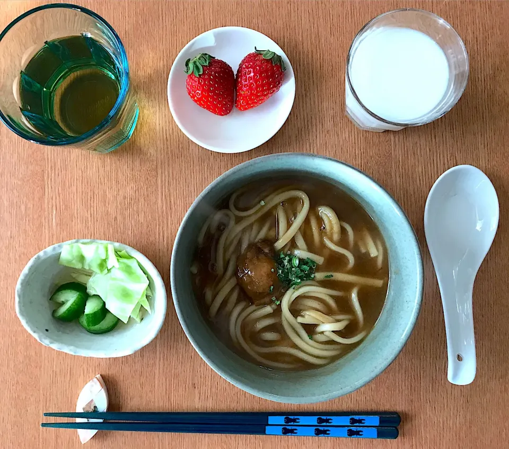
1. Does the small white bowl at (73, 332) measure less than 0.05 m from side to side? (yes/no)
no
2. the large ceramic bowl at (385, 325) how wide
Give it in m.
0.143 m
3. Please work out how wide the white round plate is. Give it in m.
0.080 m
